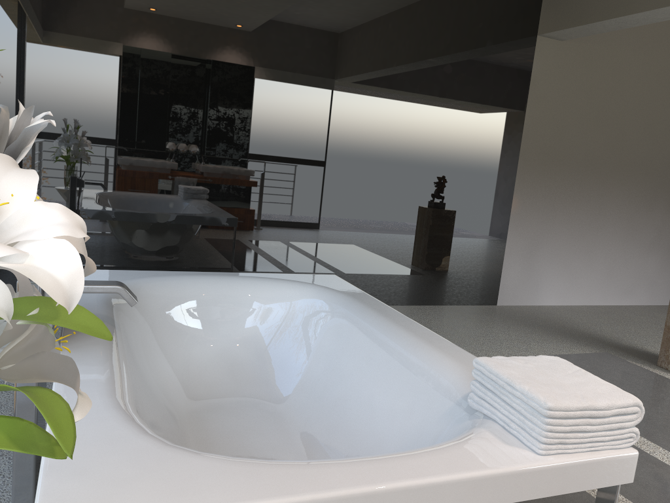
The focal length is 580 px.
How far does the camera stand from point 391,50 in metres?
4.34

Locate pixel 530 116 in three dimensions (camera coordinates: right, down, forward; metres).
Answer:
(1.66, -1.09, 4.93)

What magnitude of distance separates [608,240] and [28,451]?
18.8ft

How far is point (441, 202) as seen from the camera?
15.6 feet

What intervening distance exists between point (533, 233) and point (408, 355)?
11.4 ft

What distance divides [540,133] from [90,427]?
461 centimetres

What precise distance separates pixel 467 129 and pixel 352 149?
103 centimetres

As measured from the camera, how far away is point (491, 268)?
5.06 m

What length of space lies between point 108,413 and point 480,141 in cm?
406

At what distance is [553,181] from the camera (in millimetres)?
5149

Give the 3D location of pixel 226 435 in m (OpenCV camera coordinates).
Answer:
(-0.42, 0.74, 2.25)

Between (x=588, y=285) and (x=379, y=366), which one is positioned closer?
(x=379, y=366)

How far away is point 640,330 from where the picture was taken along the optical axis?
4.79m

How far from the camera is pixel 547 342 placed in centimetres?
415

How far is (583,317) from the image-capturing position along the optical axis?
5.03 meters

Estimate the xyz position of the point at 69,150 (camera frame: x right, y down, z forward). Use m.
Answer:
(-1.67, -0.60, 3.63)

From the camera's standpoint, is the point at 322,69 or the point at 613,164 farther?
the point at 613,164

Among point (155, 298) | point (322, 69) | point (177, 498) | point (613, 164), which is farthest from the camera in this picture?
point (613, 164)

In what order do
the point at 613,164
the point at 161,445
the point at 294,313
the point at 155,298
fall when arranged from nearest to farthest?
1. the point at 161,445
2. the point at 155,298
3. the point at 294,313
4. the point at 613,164

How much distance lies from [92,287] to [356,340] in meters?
1.08

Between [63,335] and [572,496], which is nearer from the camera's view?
[63,335]

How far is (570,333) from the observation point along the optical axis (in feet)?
14.7

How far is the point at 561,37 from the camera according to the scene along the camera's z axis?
15.7ft
